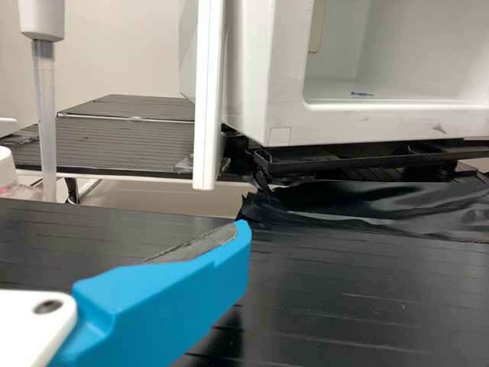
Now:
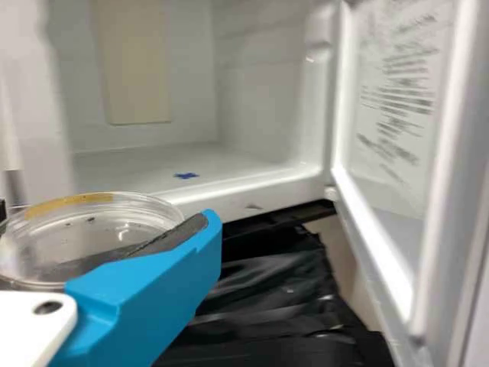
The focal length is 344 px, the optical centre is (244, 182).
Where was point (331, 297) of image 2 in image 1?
out of view
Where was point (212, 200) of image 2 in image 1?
[405, 113]
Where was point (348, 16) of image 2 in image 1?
out of view
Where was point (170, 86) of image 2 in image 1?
[329, 15]
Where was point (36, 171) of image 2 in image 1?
[290, 45]
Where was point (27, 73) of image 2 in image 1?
out of view
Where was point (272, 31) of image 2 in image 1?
out of view
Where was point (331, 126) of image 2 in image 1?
out of view
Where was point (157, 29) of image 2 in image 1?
out of view
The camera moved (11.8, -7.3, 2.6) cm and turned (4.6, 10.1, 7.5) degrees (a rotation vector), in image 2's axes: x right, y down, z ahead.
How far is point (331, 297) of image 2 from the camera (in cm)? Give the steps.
Match in image 1: out of view, so can't triangulate
Estimated depth ~ 35.0 cm
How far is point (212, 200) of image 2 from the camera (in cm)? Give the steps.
Match in image 1: (405, 113)
Lens distortion: small
Corrected for the turn = (405, 113) rotated by (-4.6, -10.1, -7.5) degrees = (327, 130)
Parallax in x = 327 - 212 = 115 px
Pixels from centre = 327 - 244 = 83 px
Depth = (focal length * move right - pixels from centre * move ahead) / parallax = (344 * 11.8 - 83 * 2.6) / 115 = (4059.2 - 215.8) / 115 = 3843.4 / 115 = 33.4 cm
